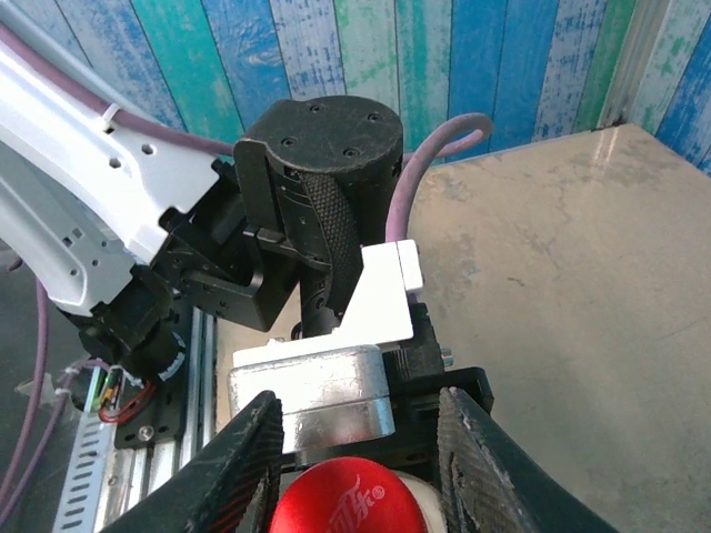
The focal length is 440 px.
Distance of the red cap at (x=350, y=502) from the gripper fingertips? 0.8 in
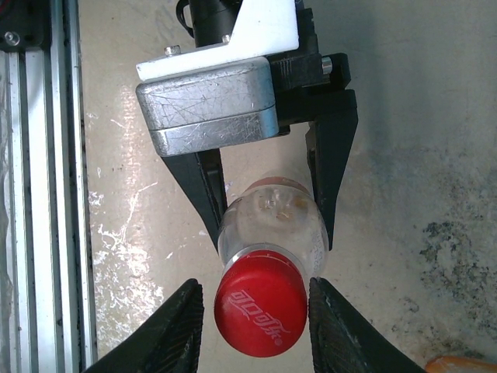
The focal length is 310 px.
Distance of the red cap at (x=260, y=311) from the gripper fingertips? 0.3 in
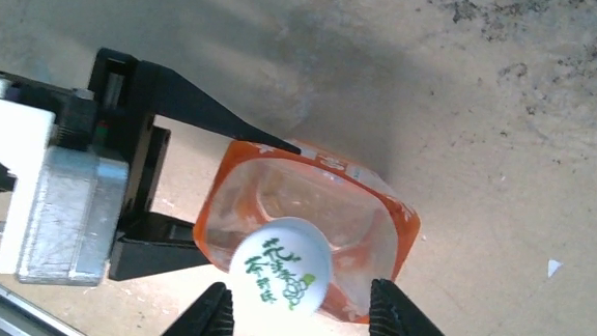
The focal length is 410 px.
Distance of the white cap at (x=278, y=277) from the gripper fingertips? 1.0 in
